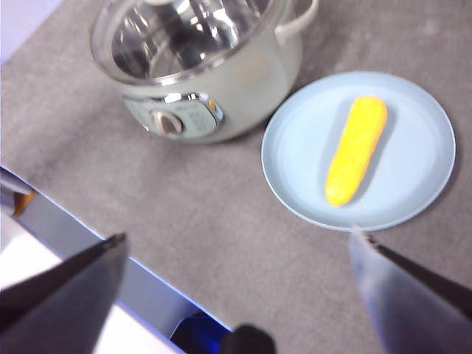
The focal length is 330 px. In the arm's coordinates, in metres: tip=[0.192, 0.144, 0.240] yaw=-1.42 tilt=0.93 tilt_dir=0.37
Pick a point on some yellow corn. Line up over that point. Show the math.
Yellow corn: at (355, 150)
Spot straight below the gripper: (303, 318)
Gap right in the image ≈ 0.071 m
Gap up in the image ≈ 0.154 m
Image right, in the arm's axes = (cos(yaw), sin(yaw)) = (cos(-1.42), sin(-1.42)) = (0.150, -0.989)
Image up, in the arm's axes = (-sin(yaw), cos(yaw)) = (0.989, 0.150)
Move = gap right · image right + gap up · image up = 0.071 · (0.150, -0.989) + 0.154 · (0.989, 0.150) = (0.163, -0.047) m
Goal = tip + move = (0.192, 0.144) + (0.163, -0.047) = (0.355, 0.097) m
Distance to move = √(0.163² + (-0.047)²) = 0.170 m
Lined up to begin with (within 0.02 m)? 0.170 ≥ 0.02, so no
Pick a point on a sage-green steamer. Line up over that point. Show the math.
Sage-green steamer: at (251, 82)
Spot straight below the gripper: (303, 318)
Gap right in the image ≈ -0.028 m
Gap up in the image ≈ 0.225 m
Image right, in the arm's axes = (cos(yaw), sin(yaw)) = (cos(-1.42), sin(-1.42)) = (0.150, -0.989)
Image up, in the arm's axes = (-sin(yaw), cos(yaw)) = (0.989, 0.150)
Move = gap right · image right + gap up · image up = -0.028 · (0.150, -0.989) + 0.225 · (0.989, 0.150) = (0.218, 0.061) m
Goal = tip + move = (0.192, 0.144) + (0.218, 0.061) = (0.410, 0.205) m
Distance to move = √(0.218² + 0.061²) = 0.226 m
Lined up to begin with (within 0.02 m)? 0.226 ≥ 0.02, so no
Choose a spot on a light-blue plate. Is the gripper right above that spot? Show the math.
Light-blue plate: at (420, 141)
Spot straight below the gripper: (303, 318)
Gap right in the image ≈ 0.143 m
Gap up in the image ≈ 0.174 m
Image right, in the arm's axes = (cos(yaw), sin(yaw)) = (cos(-1.42), sin(-1.42)) = (0.150, -0.989)
Image up, in the arm's axes = (-sin(yaw), cos(yaw)) = (0.989, 0.150)
Move = gap right · image right + gap up · image up = 0.143 · (0.150, -0.989) + 0.174 · (0.989, 0.150) = (0.194, -0.115) m
Goal = tip + move = (0.192, 0.144) + (0.194, -0.115) = (0.386, 0.029) m
Distance to move = √(0.194² + (-0.115)²) = 0.226 m
Lined up (within 0.02 m)? 0.226 ≥ 0.02, so no
